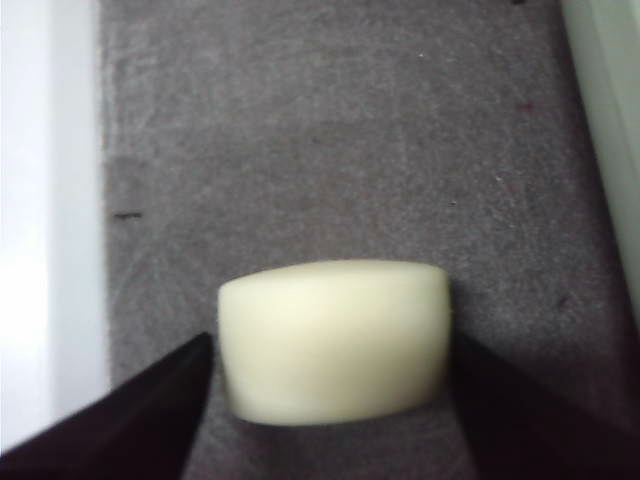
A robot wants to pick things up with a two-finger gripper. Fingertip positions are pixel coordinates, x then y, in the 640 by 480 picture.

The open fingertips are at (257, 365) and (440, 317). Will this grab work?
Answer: No

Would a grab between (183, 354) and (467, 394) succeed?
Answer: Yes

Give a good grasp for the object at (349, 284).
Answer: [[327, 245], [340, 448]]

